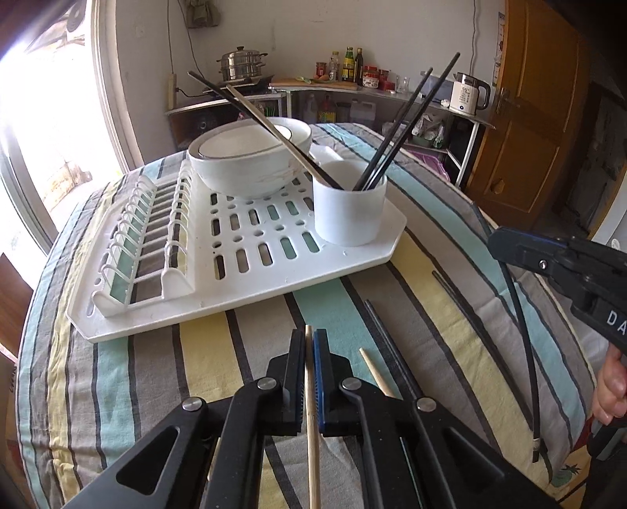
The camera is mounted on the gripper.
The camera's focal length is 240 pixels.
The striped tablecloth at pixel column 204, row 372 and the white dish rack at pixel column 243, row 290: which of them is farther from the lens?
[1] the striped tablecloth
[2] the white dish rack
[2]
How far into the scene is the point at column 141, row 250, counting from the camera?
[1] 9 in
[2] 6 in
[1]
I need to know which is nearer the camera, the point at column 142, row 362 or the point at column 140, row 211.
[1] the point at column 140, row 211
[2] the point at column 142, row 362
[2]
